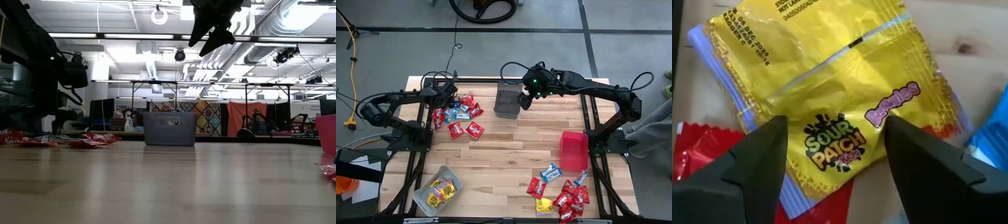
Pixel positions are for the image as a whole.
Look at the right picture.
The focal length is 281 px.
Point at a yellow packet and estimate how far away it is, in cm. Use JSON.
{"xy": [825, 88], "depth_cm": 9.7}
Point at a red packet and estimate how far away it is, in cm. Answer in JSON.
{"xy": [705, 143], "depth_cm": 10.7}
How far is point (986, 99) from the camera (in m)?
0.10
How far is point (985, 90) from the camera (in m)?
0.10
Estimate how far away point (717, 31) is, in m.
0.10
